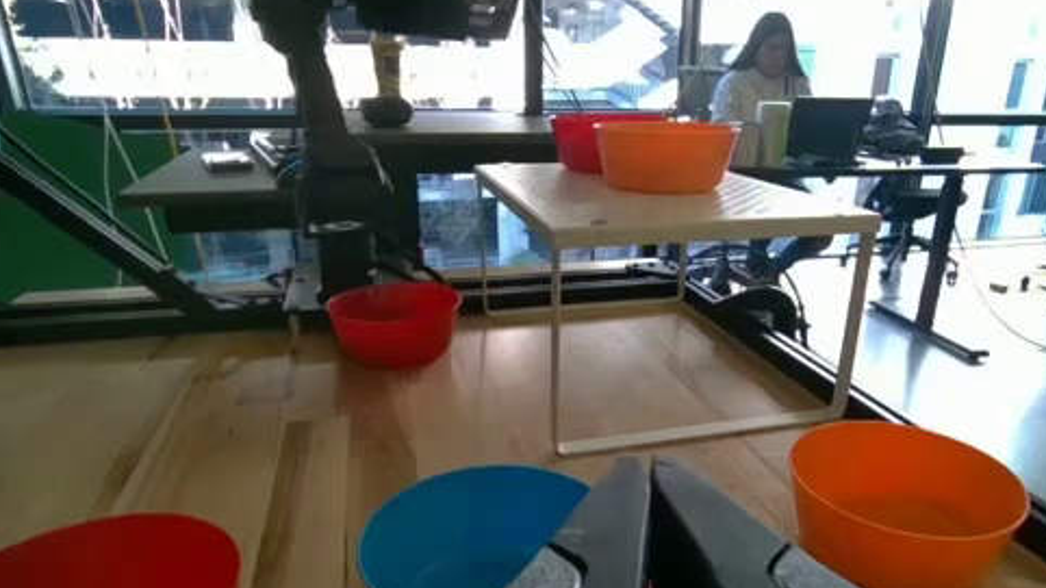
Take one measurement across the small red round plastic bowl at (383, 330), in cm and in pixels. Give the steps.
Real size ≈ 10.1 cm
Edges: (333, 325), (454, 325)
Apparent size = 454 - 333 = 121 px
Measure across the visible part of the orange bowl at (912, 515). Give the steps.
Real size ≈ 10.8 cm
Edges: (793, 475), (1005, 546)
Apparent size = √((1005 - 793)² + (546 - 475)²) = 224 px
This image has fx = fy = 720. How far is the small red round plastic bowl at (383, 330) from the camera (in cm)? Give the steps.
Depth = focal length · real size / apparent size = 720 · 10.1 / 121 = 60.1 cm
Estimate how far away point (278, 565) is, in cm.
37.5
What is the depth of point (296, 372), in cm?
61.2
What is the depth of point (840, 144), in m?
2.564
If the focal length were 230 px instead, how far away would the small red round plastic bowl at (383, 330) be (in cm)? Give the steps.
Depth = focal length · real size / apparent size = 230 · 10.1 / 121 = 19.2 cm
